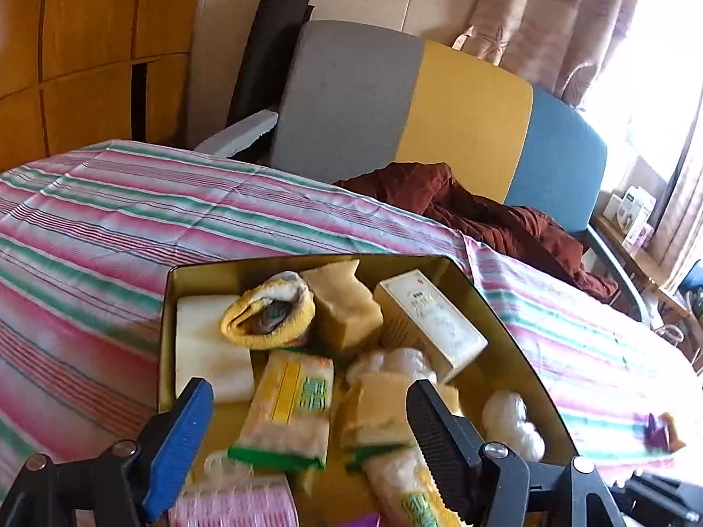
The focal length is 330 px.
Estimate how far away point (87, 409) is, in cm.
19.5
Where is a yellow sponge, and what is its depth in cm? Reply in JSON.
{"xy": [345, 308], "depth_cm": 24.7}
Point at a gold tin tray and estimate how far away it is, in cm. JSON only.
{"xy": [500, 358], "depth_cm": 25.8}
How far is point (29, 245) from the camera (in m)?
0.304
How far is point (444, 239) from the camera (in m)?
0.456
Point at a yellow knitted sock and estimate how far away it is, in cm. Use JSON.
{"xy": [267, 313], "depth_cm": 21.6}
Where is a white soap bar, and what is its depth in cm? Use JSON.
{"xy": [205, 348], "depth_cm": 23.6}
